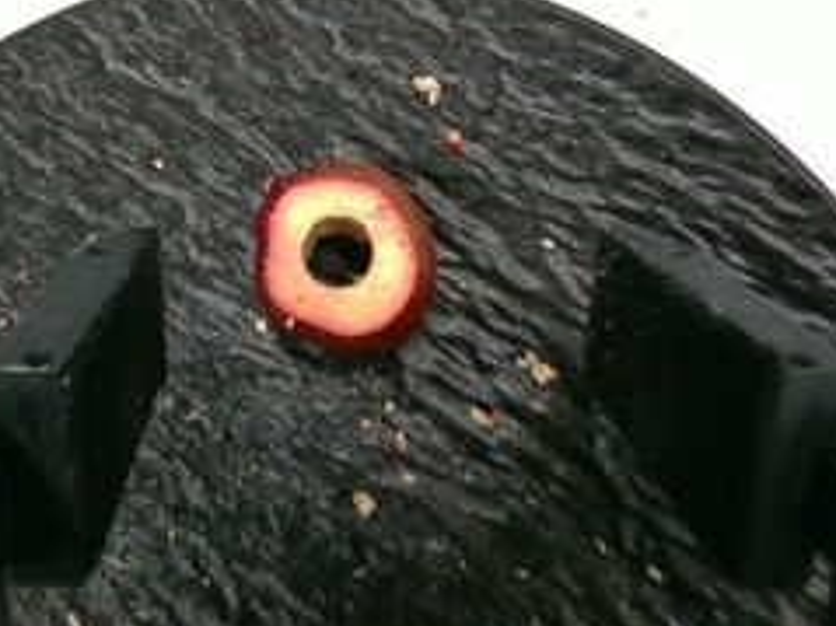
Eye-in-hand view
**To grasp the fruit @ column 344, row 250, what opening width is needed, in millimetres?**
28 mm

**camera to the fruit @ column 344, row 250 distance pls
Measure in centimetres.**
12.1 cm

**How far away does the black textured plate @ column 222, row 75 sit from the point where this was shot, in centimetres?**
13.9 cm

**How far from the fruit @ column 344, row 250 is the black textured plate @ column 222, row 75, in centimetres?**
4.2 cm

